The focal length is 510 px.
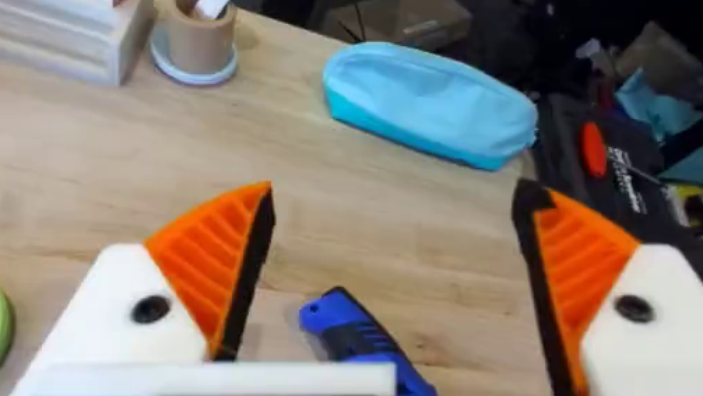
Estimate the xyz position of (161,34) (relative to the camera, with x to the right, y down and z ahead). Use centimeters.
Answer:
(-17.5, -15.2, 47.7)

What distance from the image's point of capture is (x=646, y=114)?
1929 mm

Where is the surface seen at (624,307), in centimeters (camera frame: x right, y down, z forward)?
(6.5, 2.6, 11.9)

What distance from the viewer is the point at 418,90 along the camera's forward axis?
0.508 m

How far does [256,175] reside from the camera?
18.34 inches

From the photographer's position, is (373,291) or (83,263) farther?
(373,291)

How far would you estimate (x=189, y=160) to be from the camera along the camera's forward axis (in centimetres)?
45.0

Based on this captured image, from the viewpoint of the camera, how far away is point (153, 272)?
0.446ft

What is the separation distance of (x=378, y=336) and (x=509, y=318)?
16.4 centimetres

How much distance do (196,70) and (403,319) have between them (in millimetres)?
294

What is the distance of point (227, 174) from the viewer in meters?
0.456

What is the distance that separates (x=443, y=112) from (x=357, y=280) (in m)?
0.197

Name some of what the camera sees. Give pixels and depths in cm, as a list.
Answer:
- light-blue pouch (429,102): 51.6 cm
- screwdriver (366,346): 38.0 cm

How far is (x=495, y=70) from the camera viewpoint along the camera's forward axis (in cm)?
222.1

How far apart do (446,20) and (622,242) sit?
2123 mm

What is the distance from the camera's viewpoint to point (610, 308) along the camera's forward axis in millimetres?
118

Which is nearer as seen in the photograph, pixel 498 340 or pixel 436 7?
pixel 498 340

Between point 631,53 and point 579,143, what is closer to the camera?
point 579,143
